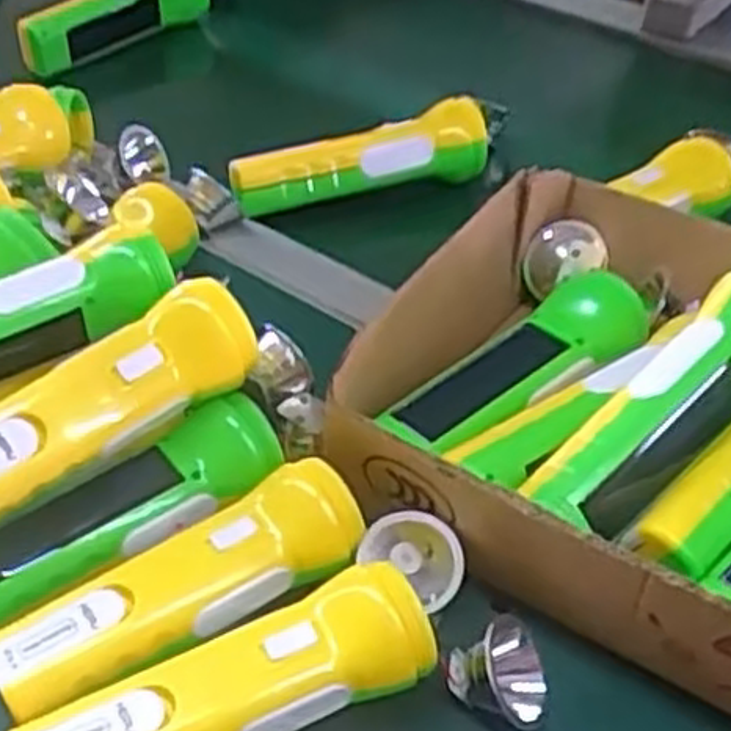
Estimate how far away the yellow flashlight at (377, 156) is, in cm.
67.2
